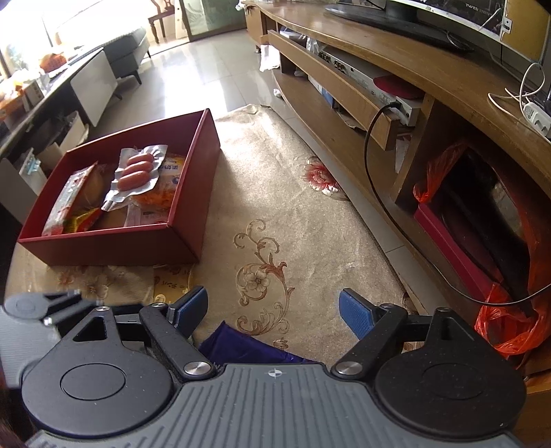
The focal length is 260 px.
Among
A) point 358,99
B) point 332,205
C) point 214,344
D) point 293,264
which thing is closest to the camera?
point 214,344

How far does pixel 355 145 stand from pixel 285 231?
39.0 centimetres

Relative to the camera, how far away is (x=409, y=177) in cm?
38.4

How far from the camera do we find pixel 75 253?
234 millimetres

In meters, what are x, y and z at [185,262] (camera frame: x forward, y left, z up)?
(0.246, 0.090, -0.030)

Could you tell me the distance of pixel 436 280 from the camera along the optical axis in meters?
0.36

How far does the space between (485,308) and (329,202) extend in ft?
0.91

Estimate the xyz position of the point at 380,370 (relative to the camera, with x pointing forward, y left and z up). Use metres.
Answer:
(0.053, -0.026, -0.034)

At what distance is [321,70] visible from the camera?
0.44 metres

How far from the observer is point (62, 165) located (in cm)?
30.6

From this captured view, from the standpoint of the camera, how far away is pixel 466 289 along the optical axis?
32.9 centimetres

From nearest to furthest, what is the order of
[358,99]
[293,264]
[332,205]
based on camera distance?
1. [293,264]
2. [332,205]
3. [358,99]

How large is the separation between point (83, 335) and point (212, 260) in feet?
0.62

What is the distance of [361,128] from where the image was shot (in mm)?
575

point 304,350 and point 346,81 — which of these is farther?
point 346,81

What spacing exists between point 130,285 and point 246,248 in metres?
0.14

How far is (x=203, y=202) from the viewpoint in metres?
0.27

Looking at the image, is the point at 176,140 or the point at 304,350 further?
the point at 176,140

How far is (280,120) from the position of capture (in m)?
0.37

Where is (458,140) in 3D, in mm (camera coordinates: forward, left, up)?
(293, -273, 138)

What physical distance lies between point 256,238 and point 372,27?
52.9 cm

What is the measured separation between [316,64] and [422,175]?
31.3cm

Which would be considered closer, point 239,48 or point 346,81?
point 346,81
